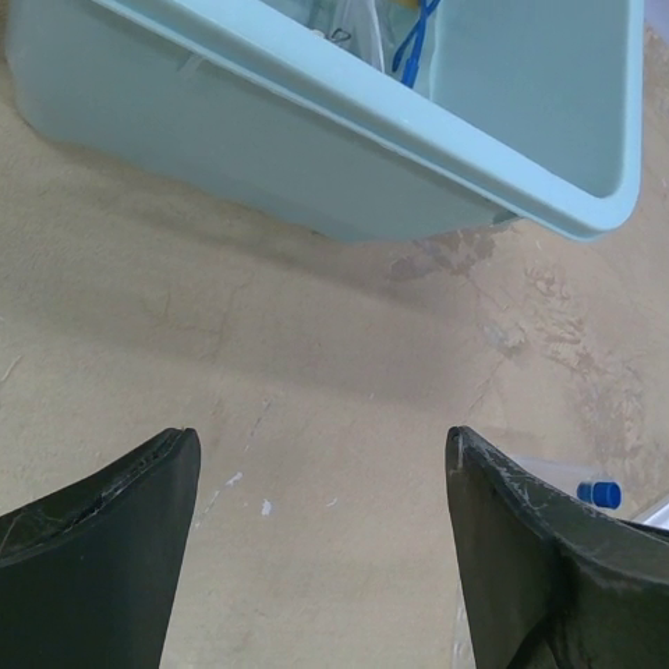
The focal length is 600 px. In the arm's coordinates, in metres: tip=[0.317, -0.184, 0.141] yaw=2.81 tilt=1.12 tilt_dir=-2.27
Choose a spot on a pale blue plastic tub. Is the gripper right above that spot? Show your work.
Pale blue plastic tub: at (197, 87)
Where the gripper would land: (149, 439)
Error right in the image ~ -0.029 m (measured parallel to the ground, though from here the point appears right of the landing spot)
Error up in the image ~ 0.096 m
Image right, in the arm's axes = (cos(yaw), sin(yaw)) = (cos(2.81), sin(2.81)) = (-0.946, 0.326)
Image up, in the arm's axes = (-sin(yaw), cos(yaw)) = (-0.326, -0.946)
Move = error right * image right + error up * image up = -0.029 * (-0.946, 0.326) + 0.096 * (-0.326, -0.946) = (-0.004, -0.100) m
New position = tip + move = (0.317, -0.184) + (-0.004, -0.100) = (0.313, -0.284) m
Length of the move = sqrt((-0.004)**2 + (-0.100)**2) = 0.100 m
Lined up (within 0.02 m)? 0.100 >= 0.02, so no
